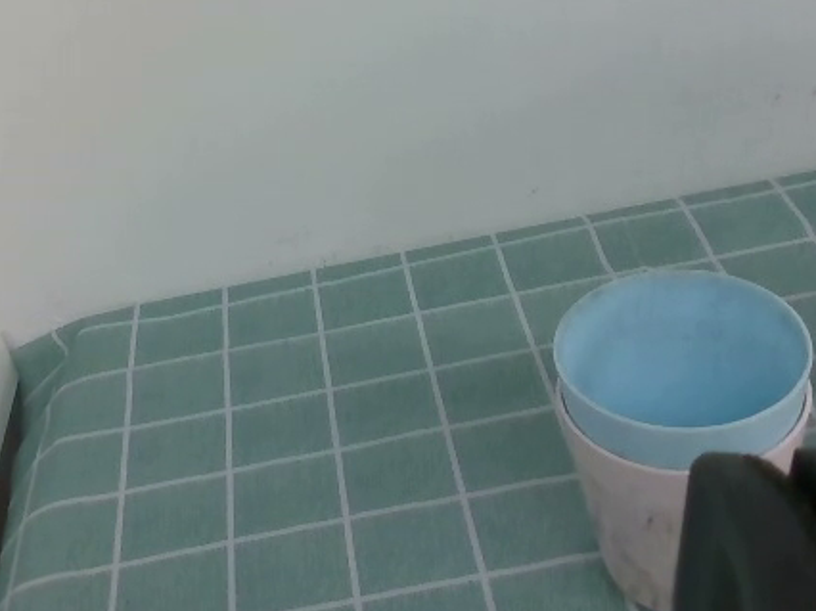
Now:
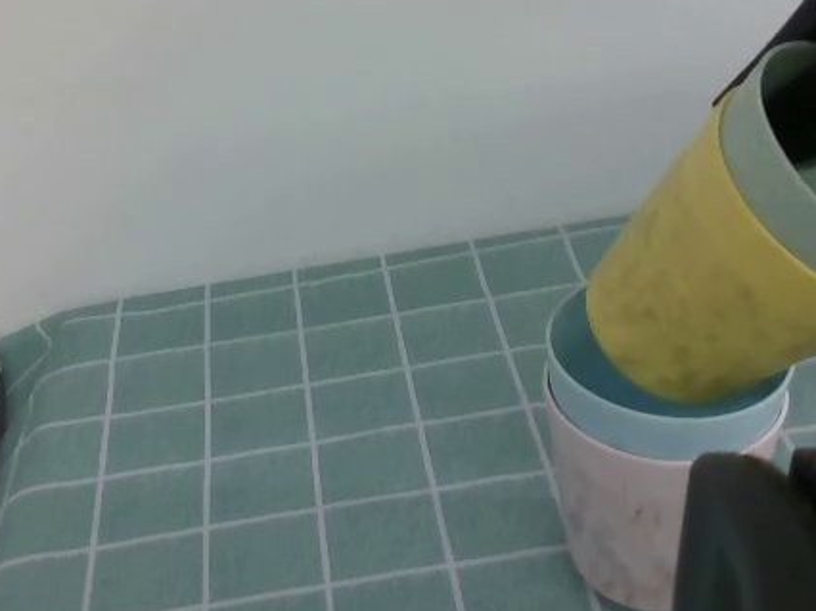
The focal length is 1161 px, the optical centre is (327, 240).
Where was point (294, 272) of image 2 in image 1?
[312, 272]
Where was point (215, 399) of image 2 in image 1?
[235, 407]
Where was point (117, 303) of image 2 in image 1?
[134, 309]
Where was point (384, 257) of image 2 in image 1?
[404, 254]
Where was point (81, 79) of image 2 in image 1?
[88, 83]
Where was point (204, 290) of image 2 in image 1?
[221, 293]
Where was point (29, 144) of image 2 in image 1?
[38, 151]
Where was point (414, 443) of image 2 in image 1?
[441, 448]
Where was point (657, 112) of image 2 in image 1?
[682, 96]
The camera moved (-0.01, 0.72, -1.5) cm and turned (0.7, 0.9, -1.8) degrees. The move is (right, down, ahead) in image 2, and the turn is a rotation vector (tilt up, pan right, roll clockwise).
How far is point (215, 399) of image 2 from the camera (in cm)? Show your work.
In image 1: (235, 407)
Lens distortion: small
With the camera's turn undone = (235, 407) rotated by (-0.7, -0.9, 1.8) degrees = (211, 418)
Shift in y = 418 - 399 = 19 px
Pixels from centre = 418 - 240 = 178 px
Depth = (focal length * move down - pixels from centre * move ahead) / shift = (1161 * 0.72 - 178 * (-1.5)) / 19 = (835.92 - (-267)) / 19 = 1102.92 / 19 = 58.0 cm
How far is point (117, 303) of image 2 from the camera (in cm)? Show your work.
In image 1: (134, 309)
Lens distortion: small
With the camera's turn undone = (134, 309) rotated by (-0.7, -0.9, 1.8) degrees = (113, 317)
Shift in y = 317 - 303 = 14 px
Pixels from centre = 317 - 240 = 77 px
Depth = (focal length * move down - pixels from centre * move ahead) / shift = (1161 * 0.72 - 77 * (-1.5)) / 14 = (835.92 - (-115.5)) / 14 = 951.42 / 14 = 68.0 cm
